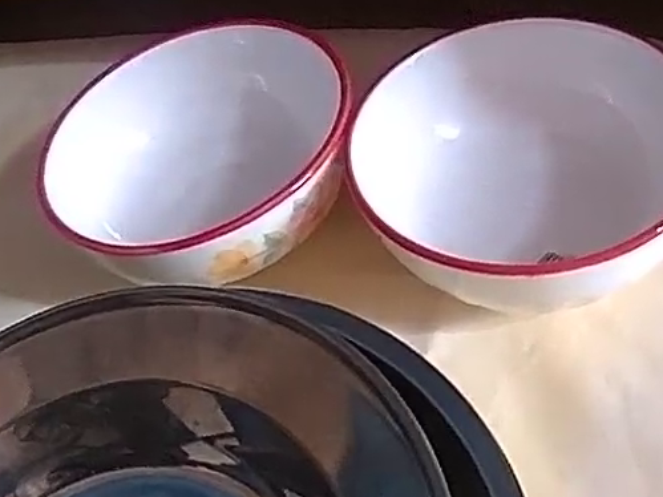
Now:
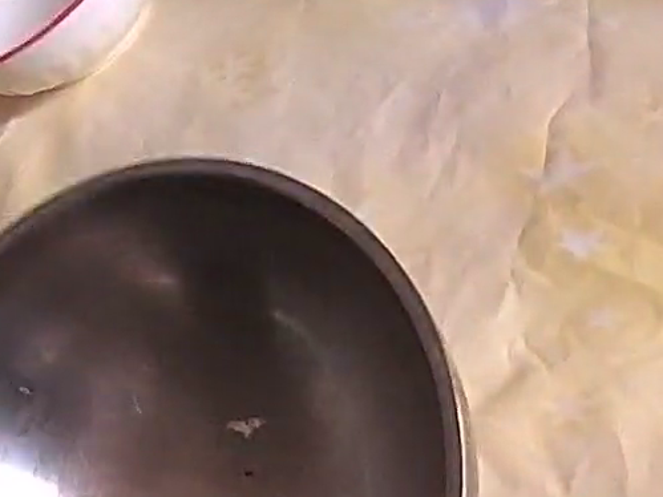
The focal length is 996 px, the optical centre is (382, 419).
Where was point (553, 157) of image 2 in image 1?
out of view
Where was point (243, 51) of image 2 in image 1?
out of view
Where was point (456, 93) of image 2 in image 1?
out of view
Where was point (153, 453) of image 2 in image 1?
out of view
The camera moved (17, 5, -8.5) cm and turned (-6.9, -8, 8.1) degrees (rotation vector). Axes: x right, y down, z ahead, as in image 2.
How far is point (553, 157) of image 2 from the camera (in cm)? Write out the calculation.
In image 1: out of view, so can't triangulate
Depth: about 22.1 cm
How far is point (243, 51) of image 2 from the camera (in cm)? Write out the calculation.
In image 1: out of view, so can't triangulate
Depth: about 27.8 cm
